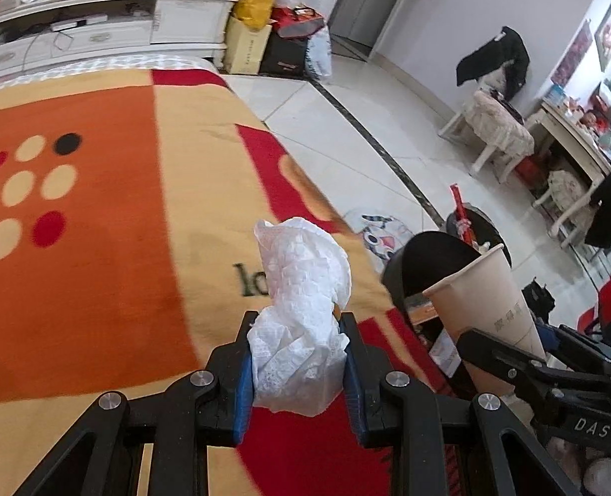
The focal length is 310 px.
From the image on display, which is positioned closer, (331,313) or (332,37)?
(331,313)

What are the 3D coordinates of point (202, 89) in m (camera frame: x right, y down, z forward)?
(-0.125, -0.194, 0.325)

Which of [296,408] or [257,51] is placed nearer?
[296,408]

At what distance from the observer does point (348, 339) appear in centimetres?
10.3

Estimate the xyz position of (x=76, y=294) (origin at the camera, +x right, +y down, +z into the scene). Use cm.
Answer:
(-13.4, 2.7, 14.3)

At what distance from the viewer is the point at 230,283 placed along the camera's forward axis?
0.618ft

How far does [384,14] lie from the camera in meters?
2.979

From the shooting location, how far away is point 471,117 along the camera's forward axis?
1.697 meters

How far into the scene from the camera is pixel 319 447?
0.144 meters

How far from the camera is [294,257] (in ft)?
0.386

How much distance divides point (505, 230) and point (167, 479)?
1.924 metres

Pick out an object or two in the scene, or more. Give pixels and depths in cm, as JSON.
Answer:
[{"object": "cup", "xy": [483, 302], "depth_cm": 14.5}, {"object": "crumpled white tissue", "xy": [300, 317], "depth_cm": 10.3}]

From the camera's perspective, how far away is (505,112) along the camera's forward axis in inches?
60.82

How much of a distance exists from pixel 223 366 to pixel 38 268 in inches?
6.07

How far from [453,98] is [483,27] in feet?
2.497

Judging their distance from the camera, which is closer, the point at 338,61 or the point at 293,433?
the point at 293,433

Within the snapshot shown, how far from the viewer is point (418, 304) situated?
1.199 ft

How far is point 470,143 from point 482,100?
20.56 inches
